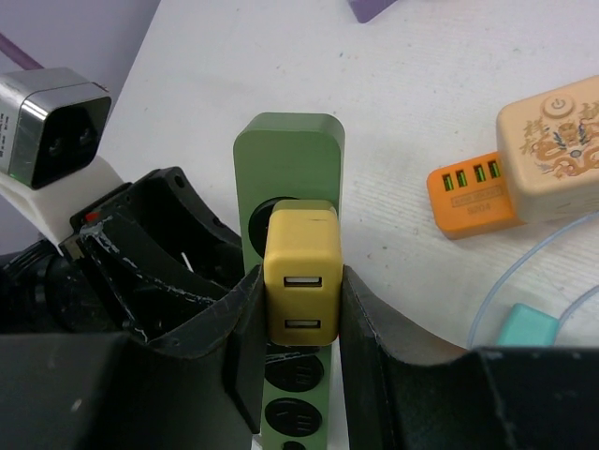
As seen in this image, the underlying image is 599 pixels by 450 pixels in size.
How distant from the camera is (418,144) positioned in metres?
0.31

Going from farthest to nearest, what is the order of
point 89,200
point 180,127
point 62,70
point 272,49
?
point 180,127
point 272,49
point 89,200
point 62,70

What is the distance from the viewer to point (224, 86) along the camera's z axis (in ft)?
1.47

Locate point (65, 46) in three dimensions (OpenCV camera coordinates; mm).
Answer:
(-342, -261, 515)

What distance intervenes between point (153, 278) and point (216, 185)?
273mm

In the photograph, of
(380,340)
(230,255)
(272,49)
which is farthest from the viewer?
(272,49)

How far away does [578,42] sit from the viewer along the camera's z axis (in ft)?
0.89

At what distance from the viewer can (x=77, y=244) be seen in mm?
158

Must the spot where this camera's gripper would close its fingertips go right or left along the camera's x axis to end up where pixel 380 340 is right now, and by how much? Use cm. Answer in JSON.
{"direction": "right", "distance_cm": 1.7}

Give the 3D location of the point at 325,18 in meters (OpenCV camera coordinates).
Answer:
(0.020, -0.228, 0.392)

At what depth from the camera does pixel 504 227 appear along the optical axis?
0.26 meters

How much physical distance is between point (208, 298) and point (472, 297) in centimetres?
19.7

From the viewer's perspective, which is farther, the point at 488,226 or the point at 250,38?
the point at 250,38

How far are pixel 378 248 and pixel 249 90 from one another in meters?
0.25

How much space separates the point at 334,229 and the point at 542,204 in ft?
0.43

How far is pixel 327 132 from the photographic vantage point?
0.15m

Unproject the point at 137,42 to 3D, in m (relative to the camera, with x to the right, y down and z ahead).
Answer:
(-0.272, -0.301, 0.584)

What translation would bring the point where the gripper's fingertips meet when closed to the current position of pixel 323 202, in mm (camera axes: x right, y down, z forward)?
(8, -30, 6)

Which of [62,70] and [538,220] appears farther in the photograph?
[538,220]

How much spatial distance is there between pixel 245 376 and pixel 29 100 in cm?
12.9

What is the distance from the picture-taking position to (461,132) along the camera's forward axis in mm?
298

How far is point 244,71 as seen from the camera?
0.44 meters

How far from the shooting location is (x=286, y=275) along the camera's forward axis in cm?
12.6

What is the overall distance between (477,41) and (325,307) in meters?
0.29

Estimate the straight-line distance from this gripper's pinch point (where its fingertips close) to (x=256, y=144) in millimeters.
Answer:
56

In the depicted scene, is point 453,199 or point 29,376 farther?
point 453,199

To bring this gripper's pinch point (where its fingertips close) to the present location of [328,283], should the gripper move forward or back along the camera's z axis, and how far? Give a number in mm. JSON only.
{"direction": "back", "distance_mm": 23}
